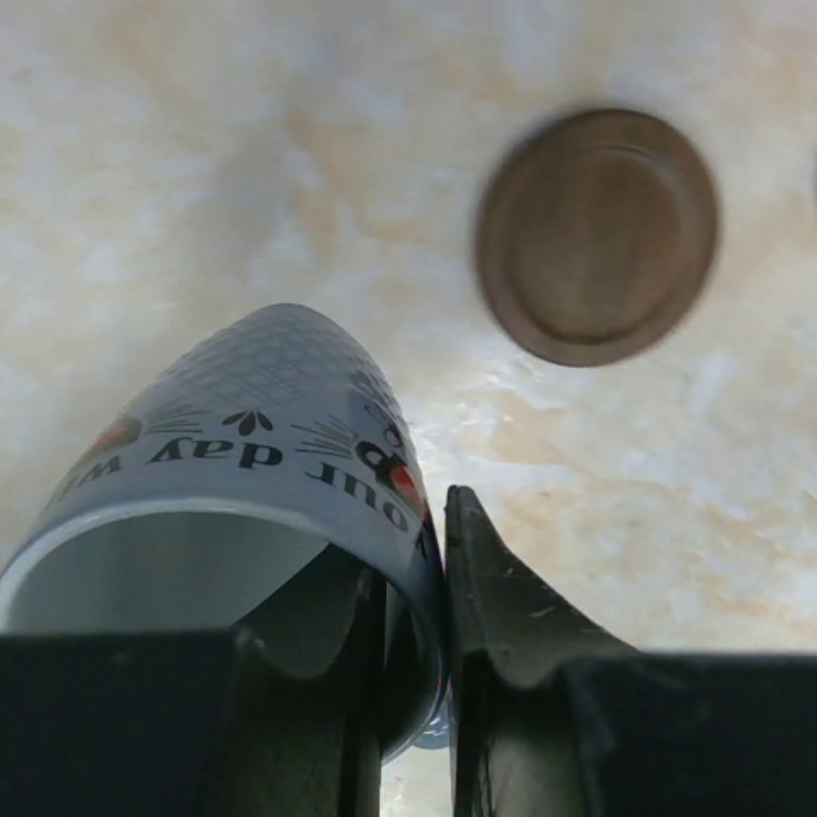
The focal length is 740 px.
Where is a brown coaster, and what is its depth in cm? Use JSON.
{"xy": [599, 205], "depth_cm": 25.3}
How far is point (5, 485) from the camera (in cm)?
26.2
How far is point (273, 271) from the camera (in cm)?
24.9
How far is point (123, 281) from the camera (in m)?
0.24
